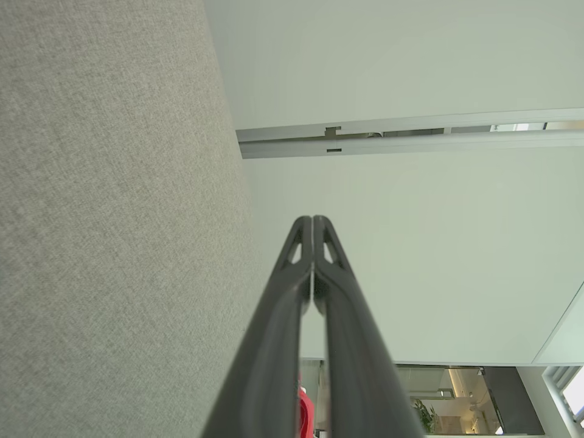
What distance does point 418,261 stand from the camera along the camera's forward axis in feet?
2.856

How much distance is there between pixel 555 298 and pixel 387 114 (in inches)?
32.82

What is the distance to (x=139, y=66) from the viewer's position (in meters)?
0.203

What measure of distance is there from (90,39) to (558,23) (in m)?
0.758

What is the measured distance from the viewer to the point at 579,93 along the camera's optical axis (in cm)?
56.5

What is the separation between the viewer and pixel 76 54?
0.157m

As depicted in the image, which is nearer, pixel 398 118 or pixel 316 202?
pixel 398 118

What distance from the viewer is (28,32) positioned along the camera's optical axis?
0.433 ft

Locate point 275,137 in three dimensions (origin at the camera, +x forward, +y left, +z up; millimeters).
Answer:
(699, 37, 194)

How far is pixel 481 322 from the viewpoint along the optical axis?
0.983 m

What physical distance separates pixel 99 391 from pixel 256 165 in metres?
0.622

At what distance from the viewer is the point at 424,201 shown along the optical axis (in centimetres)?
75.5

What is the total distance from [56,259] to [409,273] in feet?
2.971

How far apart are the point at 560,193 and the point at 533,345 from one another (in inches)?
25.81

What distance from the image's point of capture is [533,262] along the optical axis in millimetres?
818

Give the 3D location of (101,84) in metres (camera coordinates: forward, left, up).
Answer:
(0.173, 0.113, 0.080)

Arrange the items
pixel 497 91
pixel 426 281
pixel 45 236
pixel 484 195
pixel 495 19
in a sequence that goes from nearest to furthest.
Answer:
1. pixel 45 236
2. pixel 495 19
3. pixel 497 91
4. pixel 484 195
5. pixel 426 281

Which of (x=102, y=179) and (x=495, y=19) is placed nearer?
(x=102, y=179)

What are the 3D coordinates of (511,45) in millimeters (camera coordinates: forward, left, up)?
(536, -430, 339)

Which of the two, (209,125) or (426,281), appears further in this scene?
(426,281)

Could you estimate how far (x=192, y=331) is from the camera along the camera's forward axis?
0.263 m

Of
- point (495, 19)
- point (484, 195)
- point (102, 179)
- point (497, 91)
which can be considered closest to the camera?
point (102, 179)

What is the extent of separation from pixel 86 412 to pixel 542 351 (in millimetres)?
1425
